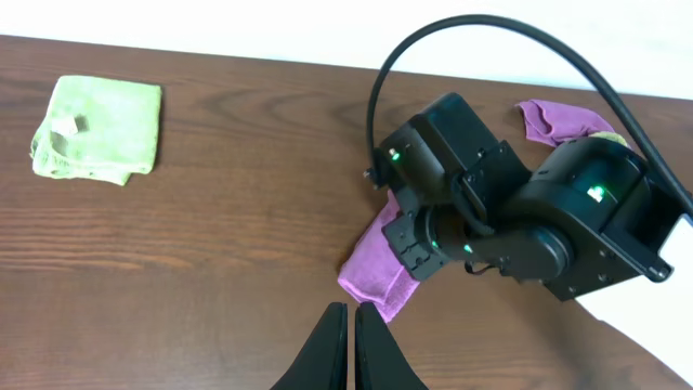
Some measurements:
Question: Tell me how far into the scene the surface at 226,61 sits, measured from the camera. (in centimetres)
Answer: 58

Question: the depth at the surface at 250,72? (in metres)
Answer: 0.59

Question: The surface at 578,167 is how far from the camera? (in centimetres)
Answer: 19

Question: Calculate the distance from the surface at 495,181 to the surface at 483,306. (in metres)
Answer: 0.36

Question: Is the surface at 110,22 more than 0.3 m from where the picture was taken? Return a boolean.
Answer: True

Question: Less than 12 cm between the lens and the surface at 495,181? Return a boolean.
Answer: False

